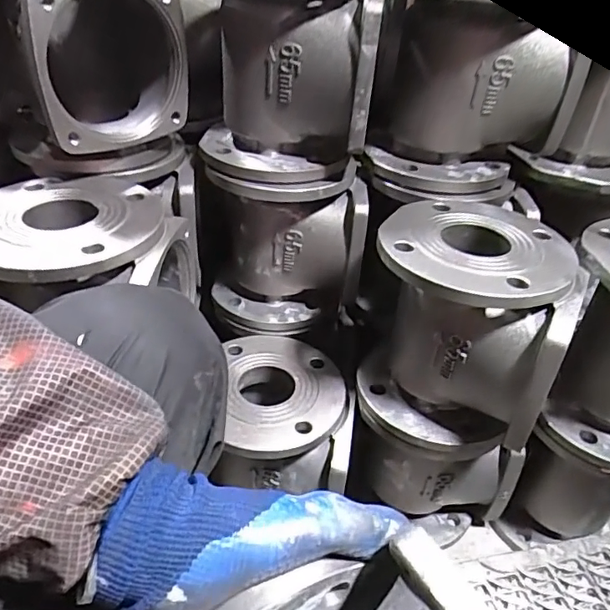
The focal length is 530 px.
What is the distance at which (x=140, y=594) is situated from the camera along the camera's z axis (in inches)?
9.00

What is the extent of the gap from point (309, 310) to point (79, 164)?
31.7 centimetres

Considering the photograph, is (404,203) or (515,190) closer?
(404,203)

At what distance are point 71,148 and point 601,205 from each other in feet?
1.869

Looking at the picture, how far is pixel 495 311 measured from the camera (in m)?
0.465

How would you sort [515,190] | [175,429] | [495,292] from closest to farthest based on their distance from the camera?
[175,429]
[495,292]
[515,190]

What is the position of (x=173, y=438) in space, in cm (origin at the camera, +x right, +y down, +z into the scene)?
(-7.9, 8.0, 31.8)

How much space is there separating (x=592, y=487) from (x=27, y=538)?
612 millimetres

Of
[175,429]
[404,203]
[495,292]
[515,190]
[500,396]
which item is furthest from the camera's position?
[515,190]

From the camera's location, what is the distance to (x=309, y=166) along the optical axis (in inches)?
22.47

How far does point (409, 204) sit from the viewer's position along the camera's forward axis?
1.793ft

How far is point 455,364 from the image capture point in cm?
49.4

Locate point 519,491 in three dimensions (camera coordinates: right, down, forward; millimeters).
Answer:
(267, 232, 662)

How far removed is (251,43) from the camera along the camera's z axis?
0.573 metres

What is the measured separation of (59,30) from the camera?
56.9 centimetres

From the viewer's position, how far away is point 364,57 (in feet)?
1.581

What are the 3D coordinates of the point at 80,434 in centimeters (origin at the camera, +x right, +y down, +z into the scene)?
(-10.1, 5.8, 23.9)

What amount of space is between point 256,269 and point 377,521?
0.438 metres

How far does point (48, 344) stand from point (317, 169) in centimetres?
38.4

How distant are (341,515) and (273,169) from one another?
1.289ft

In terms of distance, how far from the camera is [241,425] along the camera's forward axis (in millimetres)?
555

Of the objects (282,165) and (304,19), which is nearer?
(304,19)
